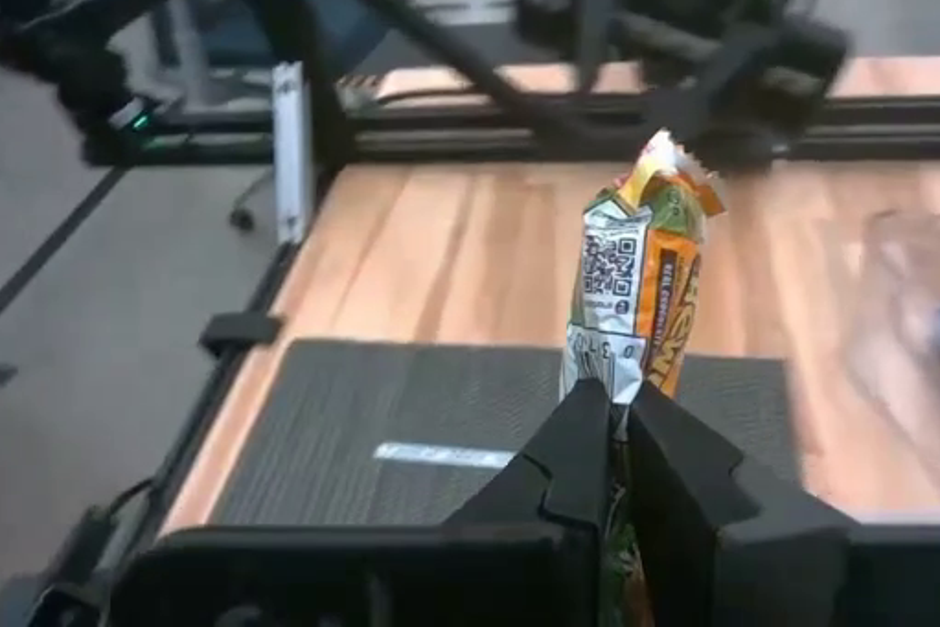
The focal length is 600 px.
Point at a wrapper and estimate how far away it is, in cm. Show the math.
Pixel: (635, 295)
Opposite edges: (578, 269), (696, 300)
Size in pixels = √((696 - 578)² + (300 - 269)²) = 122 px
Physical size ≈ 2.3 cm
Distance = focal length · physical size / size in pixels = 600 · 2.3 / 122 = 11.3 cm
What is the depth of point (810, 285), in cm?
45.3
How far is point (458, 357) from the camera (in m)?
0.44
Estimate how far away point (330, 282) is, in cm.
49.7
